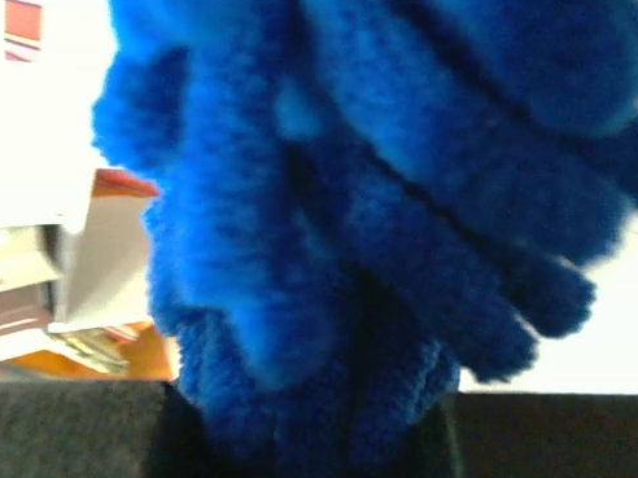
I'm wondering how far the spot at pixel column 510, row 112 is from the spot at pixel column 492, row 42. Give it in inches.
0.4 inches.
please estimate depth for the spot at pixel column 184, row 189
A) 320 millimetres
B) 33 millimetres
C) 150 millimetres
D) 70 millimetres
D)
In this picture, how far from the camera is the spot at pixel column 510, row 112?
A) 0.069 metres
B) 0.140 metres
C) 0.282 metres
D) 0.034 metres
A)
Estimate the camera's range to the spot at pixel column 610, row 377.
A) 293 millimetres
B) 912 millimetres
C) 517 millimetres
A)
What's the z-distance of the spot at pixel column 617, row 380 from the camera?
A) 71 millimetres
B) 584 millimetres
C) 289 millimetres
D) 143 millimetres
C)
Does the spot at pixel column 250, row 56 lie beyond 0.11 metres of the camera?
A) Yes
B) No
B)
